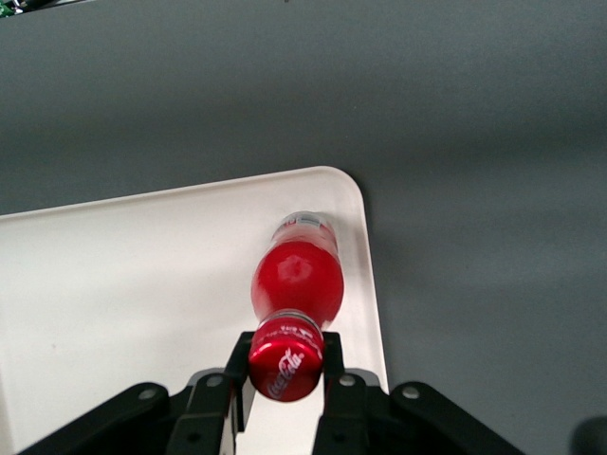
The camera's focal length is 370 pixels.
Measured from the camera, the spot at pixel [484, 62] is 299mm away.
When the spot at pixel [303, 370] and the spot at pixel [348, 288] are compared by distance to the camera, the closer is the spot at pixel [303, 370].
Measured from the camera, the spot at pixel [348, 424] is 81mm away.
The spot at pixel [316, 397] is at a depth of 323mm.
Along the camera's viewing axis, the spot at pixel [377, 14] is 301mm out.
